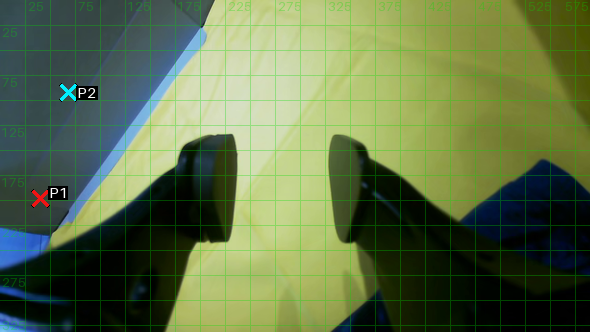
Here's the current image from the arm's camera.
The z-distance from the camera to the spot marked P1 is 49.8 cm.
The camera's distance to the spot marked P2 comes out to 43.2 cm.
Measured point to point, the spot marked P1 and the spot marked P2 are 23.4 cm apart.
